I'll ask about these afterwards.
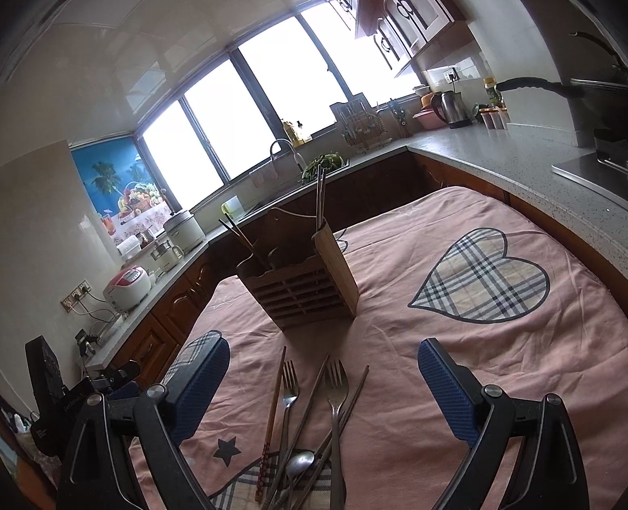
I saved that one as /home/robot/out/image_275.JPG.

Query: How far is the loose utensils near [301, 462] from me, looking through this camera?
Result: about 0.19 m
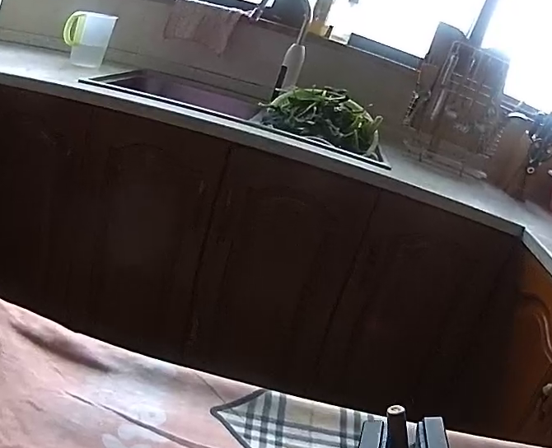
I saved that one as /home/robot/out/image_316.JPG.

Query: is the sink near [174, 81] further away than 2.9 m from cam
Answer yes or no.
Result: no
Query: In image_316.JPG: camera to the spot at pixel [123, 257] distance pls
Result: about 1.24 m
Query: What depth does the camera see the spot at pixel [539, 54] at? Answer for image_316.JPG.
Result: about 1.66 m
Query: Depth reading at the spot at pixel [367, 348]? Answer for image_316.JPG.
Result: about 1.27 m
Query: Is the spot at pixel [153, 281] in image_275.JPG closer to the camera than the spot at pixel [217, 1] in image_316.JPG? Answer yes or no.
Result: yes
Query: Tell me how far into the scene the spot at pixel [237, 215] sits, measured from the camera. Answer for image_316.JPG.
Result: about 1.18 m
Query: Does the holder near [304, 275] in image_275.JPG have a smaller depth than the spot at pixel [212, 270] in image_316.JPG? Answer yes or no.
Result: yes
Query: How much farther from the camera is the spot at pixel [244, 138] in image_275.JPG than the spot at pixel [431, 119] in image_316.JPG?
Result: 0.60 m
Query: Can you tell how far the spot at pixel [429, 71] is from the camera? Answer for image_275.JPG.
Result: about 1.37 m
